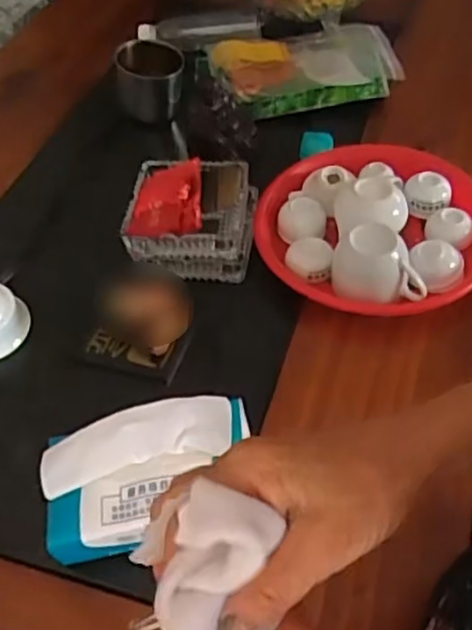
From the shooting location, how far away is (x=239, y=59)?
0.918 m

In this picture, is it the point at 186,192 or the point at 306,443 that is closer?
the point at 306,443

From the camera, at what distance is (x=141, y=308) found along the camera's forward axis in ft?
2.195

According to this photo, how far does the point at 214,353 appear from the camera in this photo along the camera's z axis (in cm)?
66.5

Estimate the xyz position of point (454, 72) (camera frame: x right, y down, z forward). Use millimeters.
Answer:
(378, -419, 1121)

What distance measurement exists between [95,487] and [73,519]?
1.04 inches

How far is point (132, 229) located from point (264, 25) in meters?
0.472

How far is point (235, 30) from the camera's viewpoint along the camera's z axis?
973 millimetres

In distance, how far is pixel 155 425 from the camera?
1.690 feet

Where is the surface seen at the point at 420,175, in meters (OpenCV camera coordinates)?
(0.207, -0.157, 0.737)

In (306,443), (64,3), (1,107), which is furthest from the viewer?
(64,3)

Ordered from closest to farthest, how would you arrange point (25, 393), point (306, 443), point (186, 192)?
point (306, 443), point (25, 393), point (186, 192)

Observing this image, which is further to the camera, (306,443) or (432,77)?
(432,77)

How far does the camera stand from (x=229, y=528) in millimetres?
257

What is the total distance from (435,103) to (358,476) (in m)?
1.023

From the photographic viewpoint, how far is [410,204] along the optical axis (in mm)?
736

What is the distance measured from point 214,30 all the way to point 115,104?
0.230 m

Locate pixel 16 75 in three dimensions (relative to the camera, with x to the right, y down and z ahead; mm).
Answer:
(-297, -326, 922)

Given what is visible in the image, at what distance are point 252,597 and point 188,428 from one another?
0.259 metres

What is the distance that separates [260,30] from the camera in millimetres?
967

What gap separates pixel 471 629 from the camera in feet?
1.228

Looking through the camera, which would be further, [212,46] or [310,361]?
[212,46]

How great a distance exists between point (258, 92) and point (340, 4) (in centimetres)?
18.2
